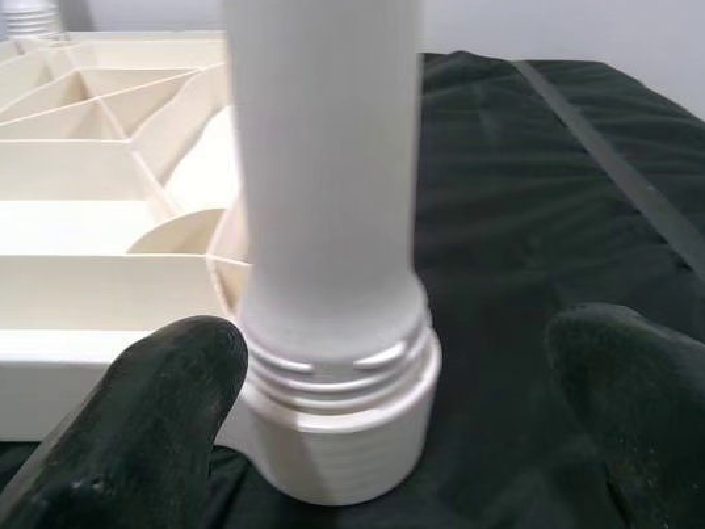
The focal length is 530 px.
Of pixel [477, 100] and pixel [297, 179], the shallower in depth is pixel [297, 179].
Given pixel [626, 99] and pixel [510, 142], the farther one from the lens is pixel [626, 99].
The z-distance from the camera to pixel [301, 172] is 10.0 cm.
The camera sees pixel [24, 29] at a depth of 50.4 cm.
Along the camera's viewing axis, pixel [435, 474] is 15.4 cm out.
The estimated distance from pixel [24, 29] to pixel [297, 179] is 54.1 cm.
